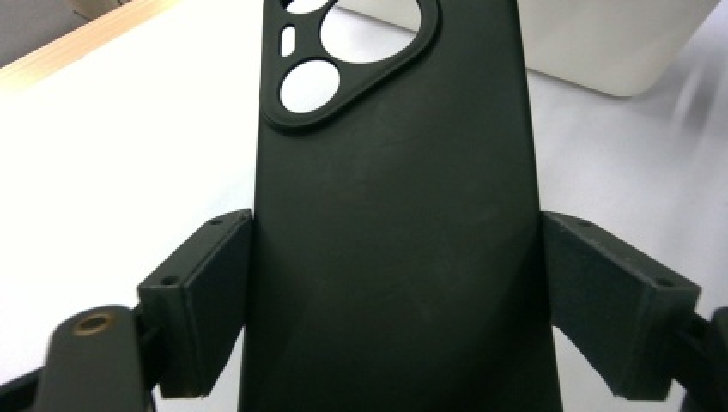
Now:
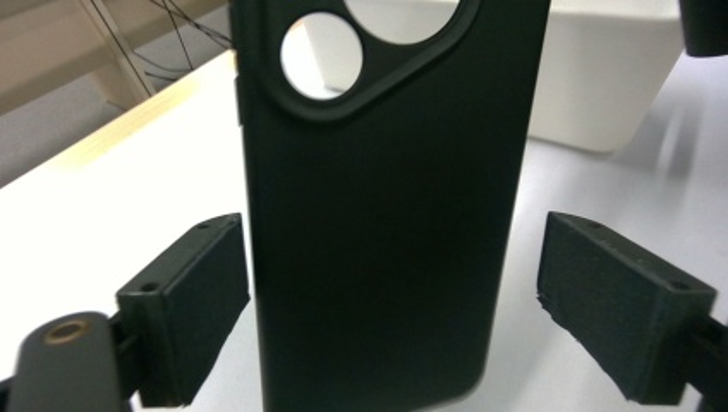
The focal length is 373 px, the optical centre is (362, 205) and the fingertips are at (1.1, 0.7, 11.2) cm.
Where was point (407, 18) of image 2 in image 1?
out of view
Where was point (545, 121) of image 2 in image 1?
[558, 61]
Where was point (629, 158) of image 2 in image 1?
[647, 104]
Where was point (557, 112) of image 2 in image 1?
[571, 54]
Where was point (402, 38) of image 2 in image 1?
out of view
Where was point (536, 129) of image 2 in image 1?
[548, 68]
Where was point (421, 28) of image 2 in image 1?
out of view
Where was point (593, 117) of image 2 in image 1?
[610, 63]
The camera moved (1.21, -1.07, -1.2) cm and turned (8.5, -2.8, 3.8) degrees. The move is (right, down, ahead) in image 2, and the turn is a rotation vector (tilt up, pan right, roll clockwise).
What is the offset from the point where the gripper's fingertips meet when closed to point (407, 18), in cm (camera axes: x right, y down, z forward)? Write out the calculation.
In image 1: out of view, so can't triangulate
Estimated depth ≈ 26.3 cm
Right of the camera = (x - centre x) × depth / focal length = (407 - 362) × 26.3 / 373 = 3.2 cm
Down from the camera = (y - centre y) × depth / focal length = (18 - 205) × 26.3 / 373 = -13.2 cm
From the fingertips = (right, down, depth) - fingertips = (3.2, -13.2, 26.3) - (1.1, 0.7, 11.2) = (2.1, -13.9, 15.1) cm
Would the fingertips close on that exact spot? no
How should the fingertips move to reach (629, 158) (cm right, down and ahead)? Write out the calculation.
In image 1: (647, 104)
Lens distortion: small
Corrected for the turn = (647, 104) rotated by (-8.5, 2.8, -3.8) degrees = (661, 140)
Disparity in x = 661 - 629 = 32 px
Pixels from centre = 661 - 362 = 299 px
Depth = (focal length × move right - pixels from centre × move ahead) / disparity = (373 × 1.21 - 299 × (-1.2)) / 32 = (451.33 - (-358.8)) / 32 = 810.13 / 32 = 25.3 cm
Right of the camera ≈ 18.3 cm
Down from the camera ≈ -3.2 cm
From the fingertips = (right, down, depth) - fingertips = (18.3, -3.2, 25.3) - (1.1, 0.7, 11.2) = (17.2, -3.9, 14.1) cm
Would the fingertips close on that exact spot? no
